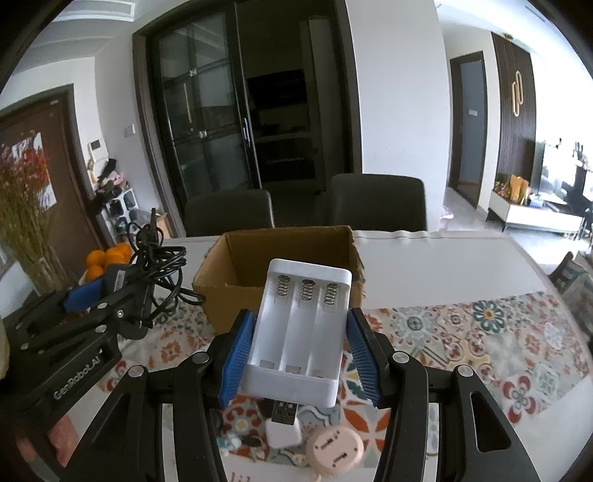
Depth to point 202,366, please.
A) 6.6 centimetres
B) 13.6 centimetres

A)

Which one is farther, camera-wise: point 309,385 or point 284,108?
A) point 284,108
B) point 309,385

A)

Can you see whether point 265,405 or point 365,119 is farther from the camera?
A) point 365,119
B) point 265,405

A)

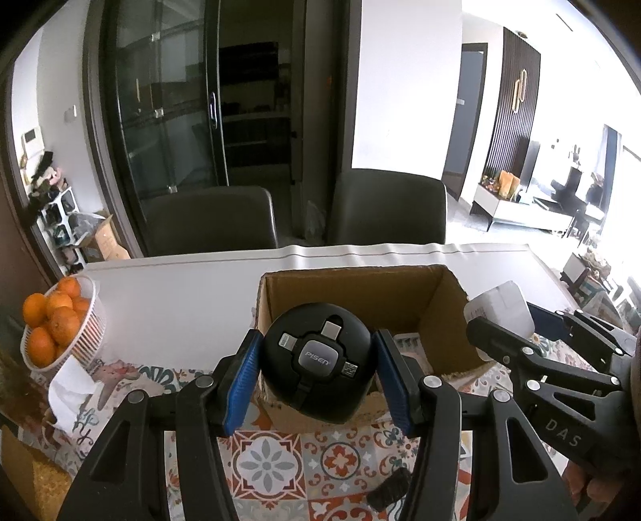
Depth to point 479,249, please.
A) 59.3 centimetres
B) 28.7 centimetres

A)

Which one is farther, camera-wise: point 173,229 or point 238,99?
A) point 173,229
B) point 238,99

B)

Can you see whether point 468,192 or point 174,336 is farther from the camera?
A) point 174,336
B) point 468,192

B)

